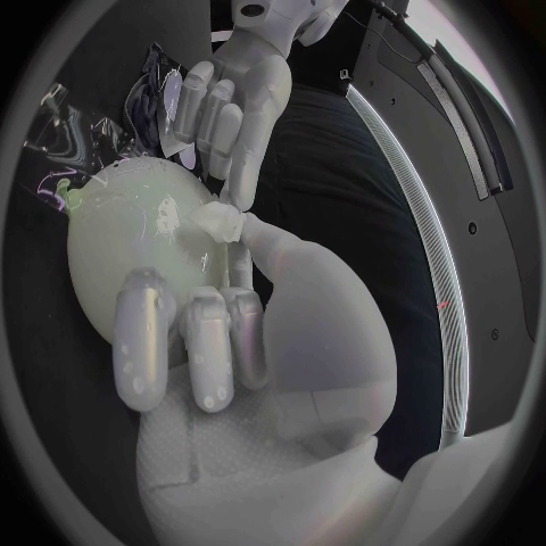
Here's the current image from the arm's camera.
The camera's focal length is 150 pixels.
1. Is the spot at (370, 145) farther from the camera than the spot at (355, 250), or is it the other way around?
The spot at (370, 145)
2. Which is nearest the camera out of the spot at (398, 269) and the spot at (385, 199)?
The spot at (398, 269)
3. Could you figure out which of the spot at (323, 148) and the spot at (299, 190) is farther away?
The spot at (323, 148)
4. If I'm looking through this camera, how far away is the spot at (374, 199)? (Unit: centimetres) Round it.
About 97 cm
